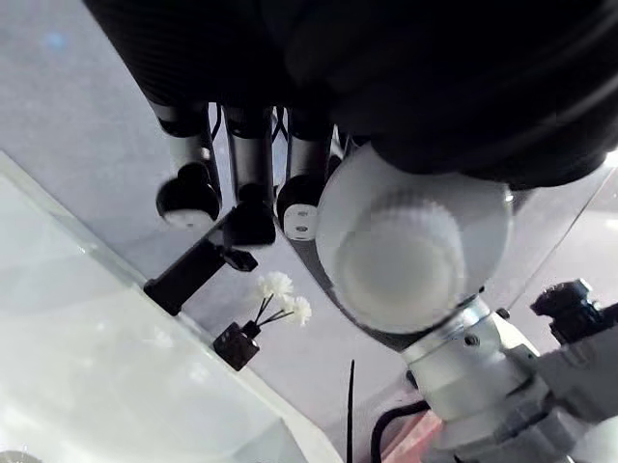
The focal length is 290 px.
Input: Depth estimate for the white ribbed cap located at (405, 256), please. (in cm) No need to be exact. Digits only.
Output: 7
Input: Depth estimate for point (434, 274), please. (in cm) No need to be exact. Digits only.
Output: 7
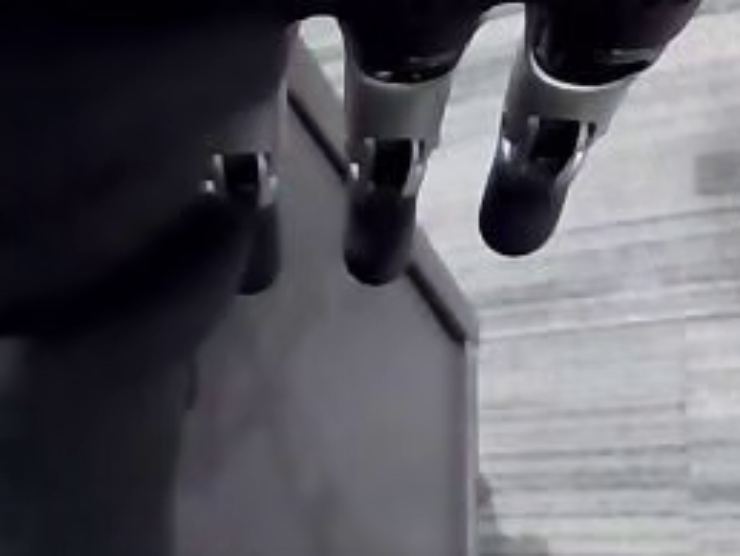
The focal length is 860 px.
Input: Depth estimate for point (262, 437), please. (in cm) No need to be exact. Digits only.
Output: 22
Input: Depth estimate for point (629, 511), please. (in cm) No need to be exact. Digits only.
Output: 58
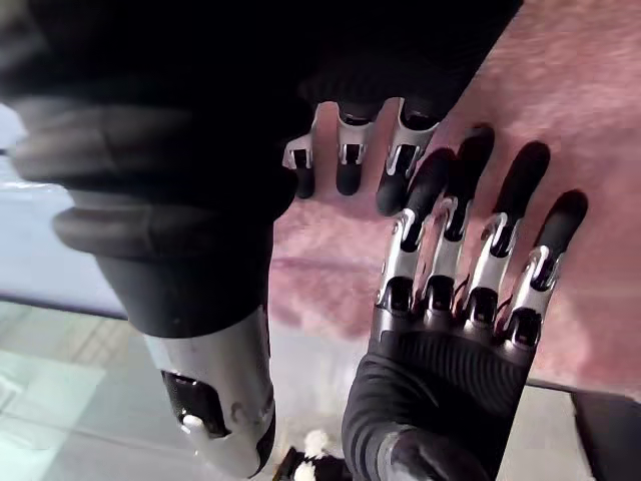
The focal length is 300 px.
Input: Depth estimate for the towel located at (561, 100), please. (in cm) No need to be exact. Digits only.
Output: 13
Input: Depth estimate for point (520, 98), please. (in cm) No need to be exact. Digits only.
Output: 14
